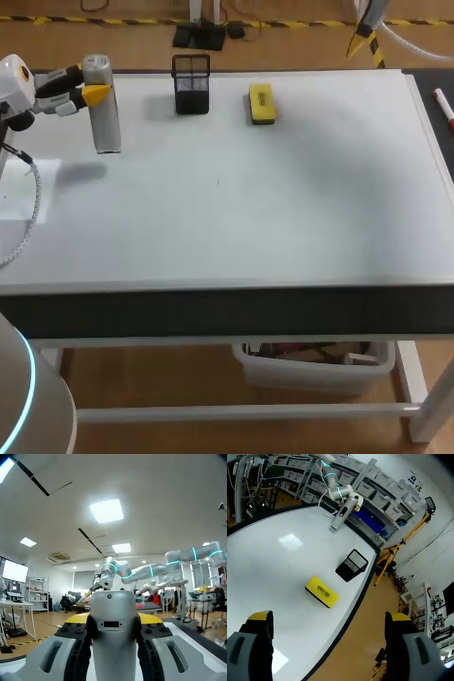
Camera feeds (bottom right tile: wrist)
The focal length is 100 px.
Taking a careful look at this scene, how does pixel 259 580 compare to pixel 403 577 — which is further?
pixel 403 577

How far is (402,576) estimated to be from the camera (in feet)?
7.939

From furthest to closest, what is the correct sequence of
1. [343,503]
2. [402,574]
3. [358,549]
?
[402,574]
[358,549]
[343,503]

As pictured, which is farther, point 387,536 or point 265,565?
point 387,536

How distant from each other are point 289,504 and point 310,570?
2356mm

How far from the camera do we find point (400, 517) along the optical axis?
1624mm

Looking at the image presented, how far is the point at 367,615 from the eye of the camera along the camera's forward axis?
4.377ft

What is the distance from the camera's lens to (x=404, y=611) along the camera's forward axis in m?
1.916

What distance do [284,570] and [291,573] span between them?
26 millimetres

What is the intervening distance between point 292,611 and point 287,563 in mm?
166

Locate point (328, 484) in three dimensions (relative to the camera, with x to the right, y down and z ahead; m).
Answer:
(-0.063, -0.621, 0.545)

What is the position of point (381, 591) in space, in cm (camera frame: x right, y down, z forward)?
(80.3, 46.3, 178.4)

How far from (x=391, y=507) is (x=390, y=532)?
2.598 ft

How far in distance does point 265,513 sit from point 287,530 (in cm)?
20.2

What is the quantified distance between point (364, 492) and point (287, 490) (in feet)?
7.493

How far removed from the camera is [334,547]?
1.586ft

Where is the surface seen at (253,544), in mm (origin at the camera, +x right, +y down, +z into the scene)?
(-331, -95, 266)

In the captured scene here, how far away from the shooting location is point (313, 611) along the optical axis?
275mm

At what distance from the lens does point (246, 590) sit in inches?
7.38

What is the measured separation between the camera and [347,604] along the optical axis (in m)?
0.354

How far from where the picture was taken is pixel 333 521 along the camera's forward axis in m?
0.461

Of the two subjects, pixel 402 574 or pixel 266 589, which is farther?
pixel 402 574

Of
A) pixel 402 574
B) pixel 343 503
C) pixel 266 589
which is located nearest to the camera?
pixel 266 589
